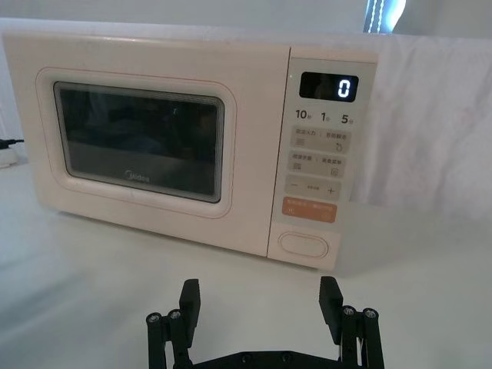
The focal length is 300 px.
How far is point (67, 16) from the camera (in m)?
0.756
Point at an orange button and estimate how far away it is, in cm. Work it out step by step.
Location: (321, 211)
Opposite edges: (283, 205), (335, 214)
Size in pixels = √((335 − 283)² + (214 − 205)²) = 53 px
True size ≈ 5.7 cm
Depth = focal length × true size ÷ size in pixels = 300 × 5.7 ÷ 53 = 32.3 cm
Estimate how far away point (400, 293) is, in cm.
34.9
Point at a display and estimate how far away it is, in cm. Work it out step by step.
Location: (321, 86)
Opposite edges: (299, 84), (356, 89)
Size in pixels = √((356 − 299)² + (89 − 84)²) = 57 px
True size ≈ 5.2 cm
Depth = focal length × true size ÷ size in pixels = 300 × 5.2 ÷ 57 = 27.4 cm
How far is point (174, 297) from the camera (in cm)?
31.9
